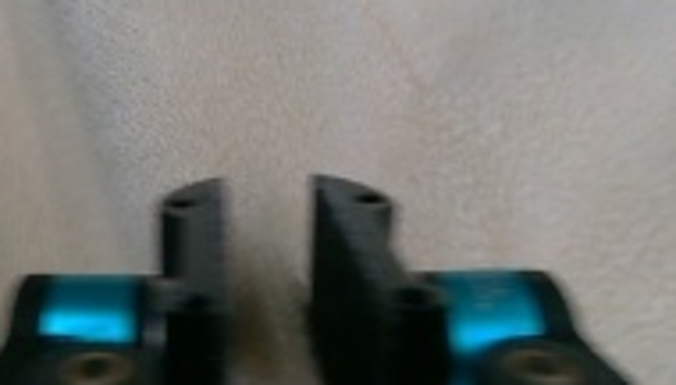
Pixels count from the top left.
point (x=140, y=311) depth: 8.5 cm
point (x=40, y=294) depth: 8.6 cm
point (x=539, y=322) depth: 9.0 cm
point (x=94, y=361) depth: 7.2 cm
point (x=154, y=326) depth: 8.4 cm
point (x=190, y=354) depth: 8.4 cm
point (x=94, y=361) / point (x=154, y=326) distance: 1.3 cm
